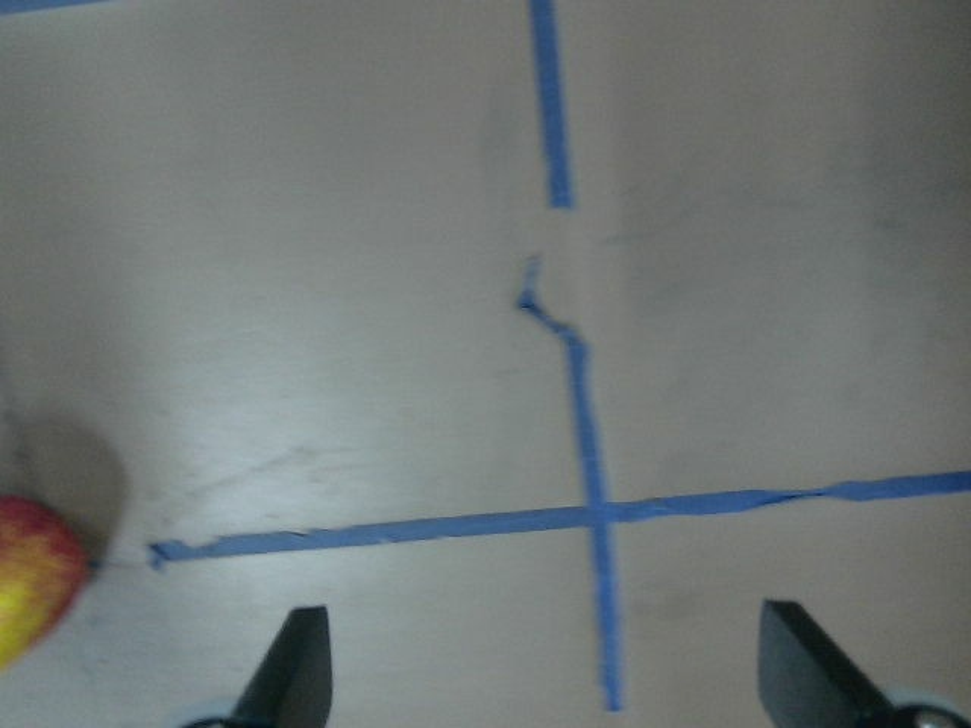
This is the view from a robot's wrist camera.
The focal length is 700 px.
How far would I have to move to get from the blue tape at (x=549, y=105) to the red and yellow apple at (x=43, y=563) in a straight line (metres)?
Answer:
0.277 metres
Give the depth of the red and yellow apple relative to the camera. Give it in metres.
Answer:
0.287 metres
